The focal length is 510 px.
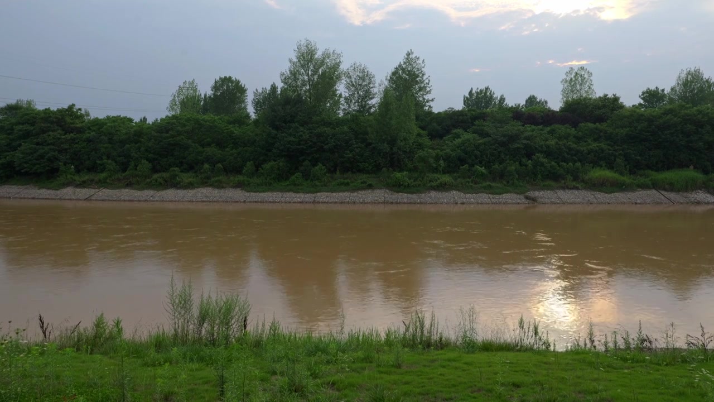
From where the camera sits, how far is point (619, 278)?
14156mm

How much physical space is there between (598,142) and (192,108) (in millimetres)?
40099

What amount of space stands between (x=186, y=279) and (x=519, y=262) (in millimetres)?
10236

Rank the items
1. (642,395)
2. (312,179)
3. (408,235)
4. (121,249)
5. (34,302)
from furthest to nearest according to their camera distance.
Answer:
(312,179), (408,235), (121,249), (34,302), (642,395)

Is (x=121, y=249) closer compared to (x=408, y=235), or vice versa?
(x=121, y=249)

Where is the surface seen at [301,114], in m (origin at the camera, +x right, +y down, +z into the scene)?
(-4.44, -6.90, 40.75)

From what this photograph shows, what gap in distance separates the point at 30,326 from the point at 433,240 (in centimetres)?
1447

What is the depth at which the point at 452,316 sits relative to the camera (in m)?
10.3

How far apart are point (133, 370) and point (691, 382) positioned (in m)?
6.12

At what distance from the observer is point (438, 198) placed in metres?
35.2

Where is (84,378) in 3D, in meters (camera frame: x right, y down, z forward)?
(-2.91, 1.89, 5.43)

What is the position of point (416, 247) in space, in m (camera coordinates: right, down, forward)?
(2.22, 1.74, 19.02)

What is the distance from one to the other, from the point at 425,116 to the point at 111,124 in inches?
1100

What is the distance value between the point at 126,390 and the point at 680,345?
840 centimetres

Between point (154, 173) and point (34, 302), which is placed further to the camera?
point (154, 173)

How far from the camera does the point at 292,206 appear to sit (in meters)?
33.8

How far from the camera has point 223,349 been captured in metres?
6.41

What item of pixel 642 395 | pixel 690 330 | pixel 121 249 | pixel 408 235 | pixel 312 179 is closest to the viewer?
pixel 642 395

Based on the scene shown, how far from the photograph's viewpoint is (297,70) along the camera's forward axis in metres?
44.4

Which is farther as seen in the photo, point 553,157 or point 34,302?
point 553,157

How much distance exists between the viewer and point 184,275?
46.8ft

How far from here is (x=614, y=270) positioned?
15.2 metres

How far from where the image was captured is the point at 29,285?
12867mm
